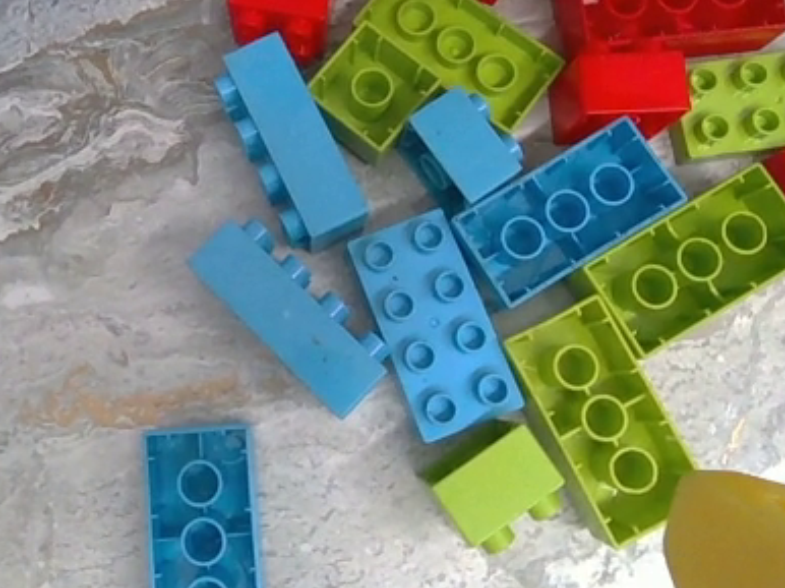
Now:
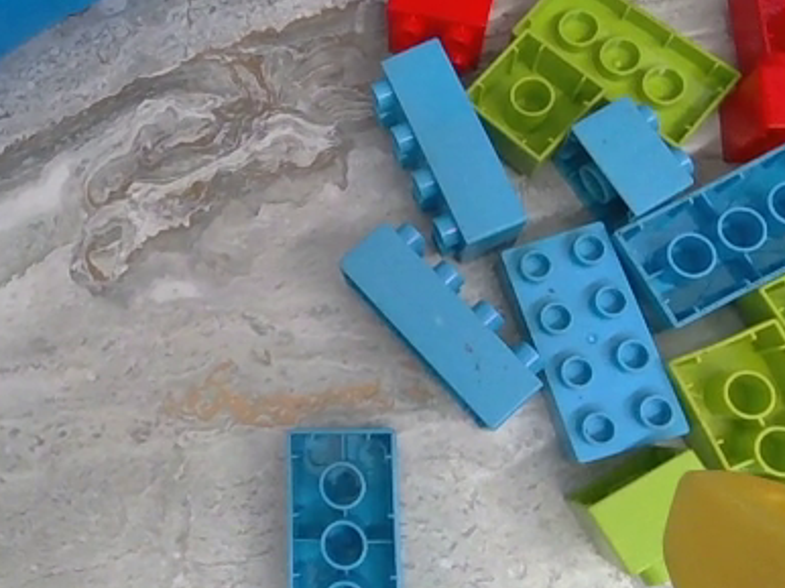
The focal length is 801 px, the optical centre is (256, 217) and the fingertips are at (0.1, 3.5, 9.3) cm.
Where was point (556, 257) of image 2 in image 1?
[398, 245]
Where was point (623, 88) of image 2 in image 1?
[459, 76]
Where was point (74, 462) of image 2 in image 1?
out of view
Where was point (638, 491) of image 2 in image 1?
[480, 465]
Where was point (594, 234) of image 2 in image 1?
[433, 222]
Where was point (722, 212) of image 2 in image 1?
[550, 195]
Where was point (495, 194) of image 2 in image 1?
[338, 185]
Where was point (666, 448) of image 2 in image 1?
[506, 422]
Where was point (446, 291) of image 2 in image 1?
[292, 286]
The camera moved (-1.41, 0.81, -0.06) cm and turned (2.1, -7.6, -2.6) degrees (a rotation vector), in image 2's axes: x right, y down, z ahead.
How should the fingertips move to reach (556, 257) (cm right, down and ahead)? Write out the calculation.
In image 1: (398, 245)
Lens distortion: small
With the camera's turn undone = (398, 245) rotated by (-2.1, 7.6, 2.6) degrees = (509, 285)
Shift in x = 509 − 556 = -47 px
Pixels from centre = 509 − 256 = 253 px
Depth = (focal length × move right − pixels from centre × move ahead) / shift = (801 × (-1.41) − 253 × (-0.06)) / (-47) = (-1129.41 − (-15.18)) / (-47) = -1114.23 / (-47) = 23.7 cm
Right of the camera = (x − centre x) × depth / focal length = (556 − 256) × 23.7 / 801 = 8.9 cm
Down from the camera = (y − centre y) × depth / focal length = (257 − 217) × 23.7 / 801 = 1.2 cm
From the fingertips = (right, down, depth) − fingertips = (8.9, 1.2, 23.7) − (0.1, 3.5, 9.3) = (8.8, -2.3, 14.4) cm
Would the fingertips close on that exact spot? no
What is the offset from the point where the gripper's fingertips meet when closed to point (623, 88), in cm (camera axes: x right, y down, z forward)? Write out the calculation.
In image 1: (459, 76)
Lens distortion: small
With the camera's turn undone = (459, 76) rotated by (-2.1, 7.6, 2.6) degrees = (581, 113)
Shift in x = 581 − 623 = -42 px
Pixels from centre = 581 − 256 = 325 px
Depth = (focal length × move right − pixels from centre × move ahead) / shift = (801 × (-1.41) − 325 × (-0.06)) / (-42) = (-1129.41 − (-19.5)) / (-42) = -1109.91 / (-42) = 26.4 cm
Right of the camera = (x − centre x) × depth / focal length = (623 − 256) × 26.4 / 801 = 12.1 cm
Down from the camera = (y − centre y) × depth / focal length = (88 − 217) × 26.4 / 801 = -4.3 cm
From the fingertips = (right, down, depth) − fingertips = (12.1, -4.3, 26.4) − (0.1, 3.5, 9.3) = (12.0, -7.8, 17.1) cm
Would the fingertips close on that exact spot? no
